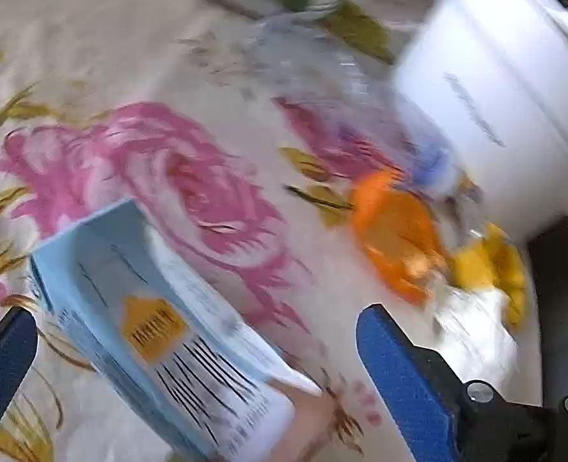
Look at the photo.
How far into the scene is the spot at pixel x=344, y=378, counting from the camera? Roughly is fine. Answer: Roughly 19 centimeters
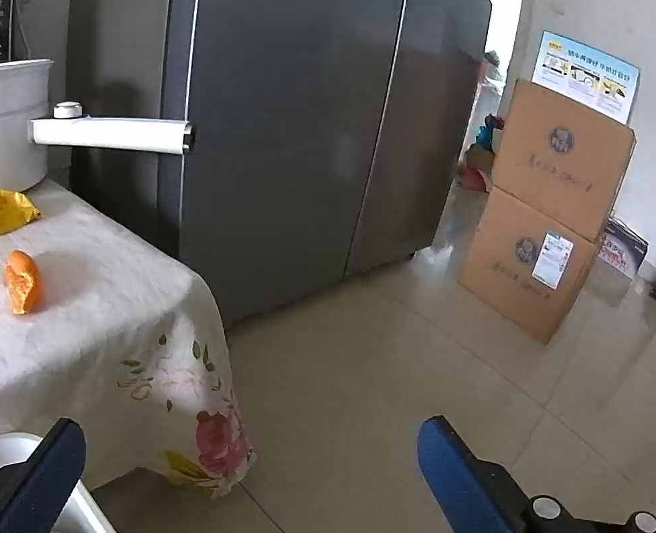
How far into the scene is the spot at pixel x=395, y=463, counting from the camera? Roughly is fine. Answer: Roughly 57 centimeters
